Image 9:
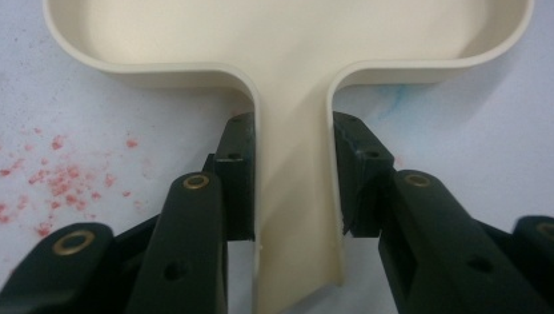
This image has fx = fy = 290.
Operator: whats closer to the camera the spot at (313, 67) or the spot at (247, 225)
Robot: The spot at (247, 225)
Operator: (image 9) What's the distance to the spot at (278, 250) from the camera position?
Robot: 0.101 meters
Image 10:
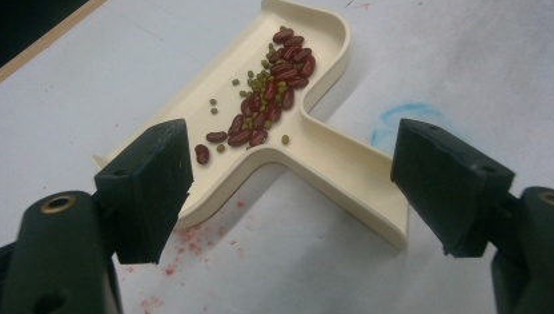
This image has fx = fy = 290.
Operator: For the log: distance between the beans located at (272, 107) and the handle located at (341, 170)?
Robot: 0.062 meters
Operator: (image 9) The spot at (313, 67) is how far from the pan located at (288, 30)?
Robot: 0.020 meters
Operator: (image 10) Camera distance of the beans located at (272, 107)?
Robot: 0.184 meters
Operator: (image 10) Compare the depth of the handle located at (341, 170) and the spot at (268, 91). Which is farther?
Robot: The spot at (268, 91)
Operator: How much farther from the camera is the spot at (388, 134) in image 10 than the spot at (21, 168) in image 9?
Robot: 0.033 meters
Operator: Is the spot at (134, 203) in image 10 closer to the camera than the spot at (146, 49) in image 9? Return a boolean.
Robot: True
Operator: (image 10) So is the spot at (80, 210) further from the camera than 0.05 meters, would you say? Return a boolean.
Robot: True
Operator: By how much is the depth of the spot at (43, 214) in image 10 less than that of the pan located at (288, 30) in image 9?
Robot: 0.051 meters
